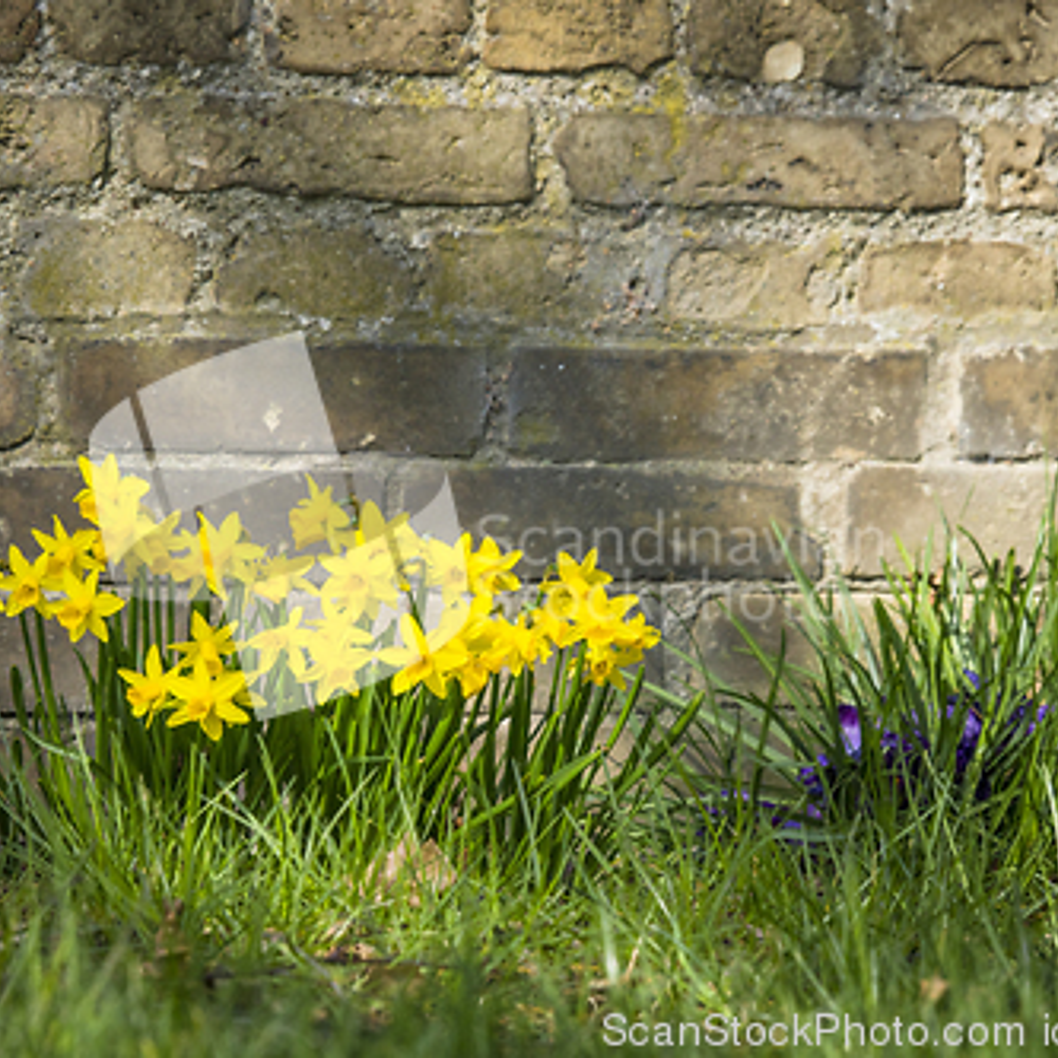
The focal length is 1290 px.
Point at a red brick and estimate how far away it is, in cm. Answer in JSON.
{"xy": [716, 405], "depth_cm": 72.5}
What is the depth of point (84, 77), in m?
0.704
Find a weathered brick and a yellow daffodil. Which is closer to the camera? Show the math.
Weathered brick: at (169, 490), depth ~ 71.1 cm
Yellow daffodil: at (211, 700), depth ~ 54.7 cm
Depths: 54.7 < 71.1
Closer: yellow daffodil
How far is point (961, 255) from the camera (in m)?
0.722
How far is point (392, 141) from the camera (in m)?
0.711
